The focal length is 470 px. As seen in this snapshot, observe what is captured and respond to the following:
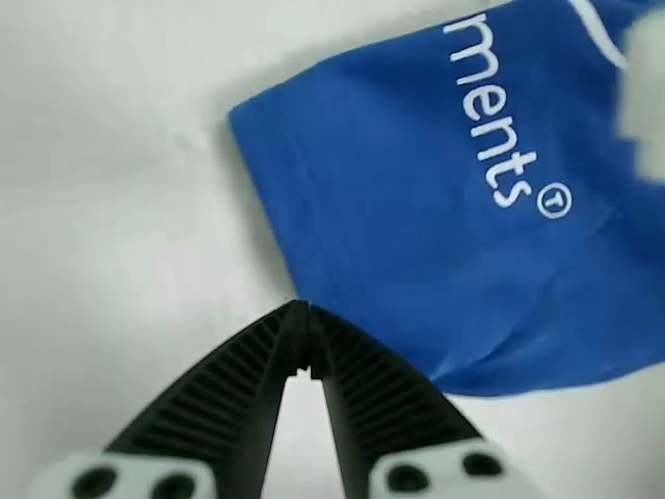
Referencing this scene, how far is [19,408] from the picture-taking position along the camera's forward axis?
0.21 metres

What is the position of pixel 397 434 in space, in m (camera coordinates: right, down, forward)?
(0.012, 0.033, 0.085)

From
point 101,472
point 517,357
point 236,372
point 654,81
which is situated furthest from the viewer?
point 517,357

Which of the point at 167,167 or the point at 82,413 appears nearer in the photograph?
the point at 167,167

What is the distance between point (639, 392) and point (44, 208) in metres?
0.26

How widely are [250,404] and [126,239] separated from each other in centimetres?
11.6

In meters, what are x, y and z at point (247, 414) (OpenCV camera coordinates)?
(-0.016, 0.031, 0.090)

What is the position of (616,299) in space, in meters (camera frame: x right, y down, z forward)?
(0.114, 0.020, 0.188)

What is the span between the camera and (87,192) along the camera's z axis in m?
0.18

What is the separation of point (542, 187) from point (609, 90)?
0.124ft

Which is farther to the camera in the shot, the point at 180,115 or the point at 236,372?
the point at 180,115

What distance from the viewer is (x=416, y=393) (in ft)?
0.31

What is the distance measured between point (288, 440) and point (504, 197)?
0.14 metres

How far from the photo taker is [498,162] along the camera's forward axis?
17.0cm

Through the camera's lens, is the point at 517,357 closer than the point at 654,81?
No

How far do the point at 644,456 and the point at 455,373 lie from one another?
11.4 centimetres

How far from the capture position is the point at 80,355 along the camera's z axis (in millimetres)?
203

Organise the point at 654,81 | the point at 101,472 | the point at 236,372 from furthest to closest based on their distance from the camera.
the point at 654,81 → the point at 236,372 → the point at 101,472

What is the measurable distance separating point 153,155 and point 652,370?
0.22 meters

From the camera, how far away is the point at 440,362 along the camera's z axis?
7.36 inches

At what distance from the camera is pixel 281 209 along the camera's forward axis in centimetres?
16.8

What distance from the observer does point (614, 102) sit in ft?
0.53

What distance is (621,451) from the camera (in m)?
0.22
